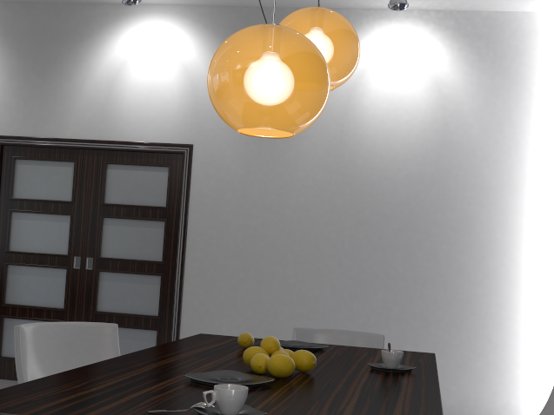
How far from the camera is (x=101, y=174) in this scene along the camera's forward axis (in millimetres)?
6509

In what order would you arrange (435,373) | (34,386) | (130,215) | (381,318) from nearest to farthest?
(34,386), (435,373), (381,318), (130,215)

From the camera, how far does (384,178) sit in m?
6.04

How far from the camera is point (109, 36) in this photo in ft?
21.6

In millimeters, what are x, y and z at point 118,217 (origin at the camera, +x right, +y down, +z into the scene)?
(-1307, 86, 6446)

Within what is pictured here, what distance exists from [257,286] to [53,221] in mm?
1844

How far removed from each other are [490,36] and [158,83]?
105 inches

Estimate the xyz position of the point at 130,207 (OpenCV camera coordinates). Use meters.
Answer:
(-1.21, 0.01, 6.44)

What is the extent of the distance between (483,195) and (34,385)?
176 inches

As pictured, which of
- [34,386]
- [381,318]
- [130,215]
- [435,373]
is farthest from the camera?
[130,215]

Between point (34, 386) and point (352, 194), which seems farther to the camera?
point (352, 194)

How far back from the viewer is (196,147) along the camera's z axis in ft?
20.8

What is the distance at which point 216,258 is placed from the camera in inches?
246

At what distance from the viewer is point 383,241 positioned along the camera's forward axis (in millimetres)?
6003

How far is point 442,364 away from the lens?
584cm

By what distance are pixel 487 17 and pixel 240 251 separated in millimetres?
2651

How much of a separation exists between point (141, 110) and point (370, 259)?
225 centimetres

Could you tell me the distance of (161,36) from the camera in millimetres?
6485

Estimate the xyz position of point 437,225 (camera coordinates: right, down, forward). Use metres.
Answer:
(1.24, 0.14, 5.93)

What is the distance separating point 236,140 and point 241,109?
416 centimetres

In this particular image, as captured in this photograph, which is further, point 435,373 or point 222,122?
point 222,122

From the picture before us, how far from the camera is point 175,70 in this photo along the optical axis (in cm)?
644

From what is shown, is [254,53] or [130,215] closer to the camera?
[254,53]
